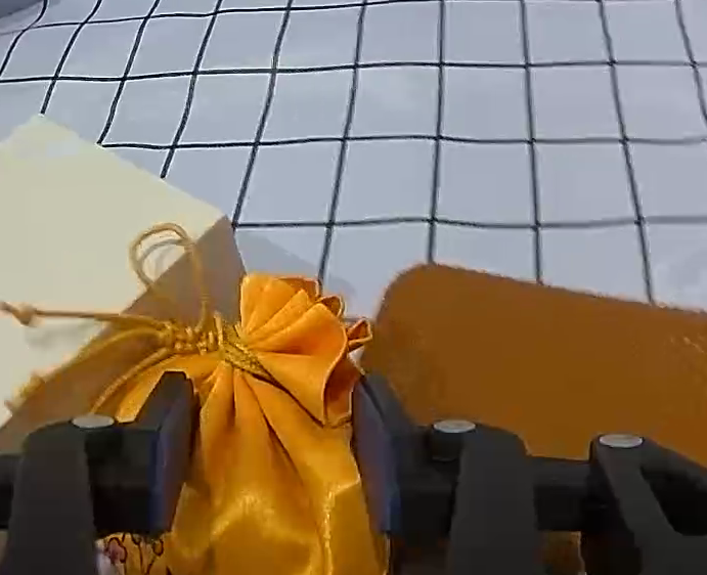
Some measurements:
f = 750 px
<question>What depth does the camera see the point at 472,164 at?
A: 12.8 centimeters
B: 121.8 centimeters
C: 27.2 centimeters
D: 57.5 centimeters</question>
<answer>C: 27.2 centimeters</answer>
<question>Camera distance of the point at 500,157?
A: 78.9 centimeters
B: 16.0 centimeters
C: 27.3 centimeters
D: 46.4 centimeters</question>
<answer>C: 27.3 centimeters</answer>
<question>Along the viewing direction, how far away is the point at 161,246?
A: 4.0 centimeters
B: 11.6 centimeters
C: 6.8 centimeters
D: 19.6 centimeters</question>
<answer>D: 19.6 centimeters</answer>
